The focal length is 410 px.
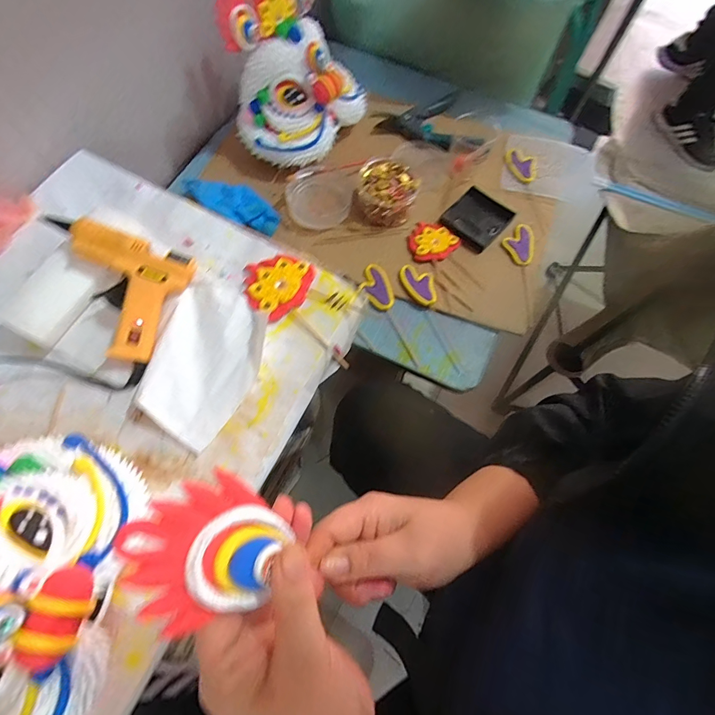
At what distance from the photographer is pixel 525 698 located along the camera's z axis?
0.717 ft

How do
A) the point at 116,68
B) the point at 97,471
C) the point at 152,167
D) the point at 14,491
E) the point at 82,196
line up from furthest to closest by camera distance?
the point at 152,167 > the point at 116,68 > the point at 82,196 > the point at 97,471 > the point at 14,491

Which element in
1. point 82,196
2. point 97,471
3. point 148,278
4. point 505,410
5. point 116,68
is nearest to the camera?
point 97,471

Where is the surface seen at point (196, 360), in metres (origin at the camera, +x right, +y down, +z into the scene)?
(-0.165, 0.003, 0.419)

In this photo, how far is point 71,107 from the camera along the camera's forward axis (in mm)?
524

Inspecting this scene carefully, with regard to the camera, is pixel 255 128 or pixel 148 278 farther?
pixel 255 128

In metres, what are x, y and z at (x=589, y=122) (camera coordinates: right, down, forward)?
(0.685, -0.693, 1.204)

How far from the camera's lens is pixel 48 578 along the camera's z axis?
267 millimetres

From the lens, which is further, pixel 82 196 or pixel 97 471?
pixel 82 196

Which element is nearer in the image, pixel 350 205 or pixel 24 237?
pixel 24 237

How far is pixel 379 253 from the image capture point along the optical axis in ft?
2.147

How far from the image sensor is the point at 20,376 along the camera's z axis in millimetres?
419

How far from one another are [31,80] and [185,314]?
1.090 feet

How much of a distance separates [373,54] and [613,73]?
200.8 centimetres

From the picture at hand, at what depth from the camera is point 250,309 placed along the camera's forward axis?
0.440 metres

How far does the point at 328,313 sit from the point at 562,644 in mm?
338

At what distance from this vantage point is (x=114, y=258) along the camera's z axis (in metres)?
0.415

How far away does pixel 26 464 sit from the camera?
13.10 inches

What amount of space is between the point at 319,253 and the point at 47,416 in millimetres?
424

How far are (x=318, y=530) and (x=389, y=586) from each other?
0.056 meters

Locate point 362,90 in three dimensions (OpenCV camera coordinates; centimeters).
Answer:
(0.8, -46.4, 70.8)

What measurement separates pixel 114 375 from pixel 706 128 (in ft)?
6.367

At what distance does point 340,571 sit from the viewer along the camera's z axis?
0.240 meters
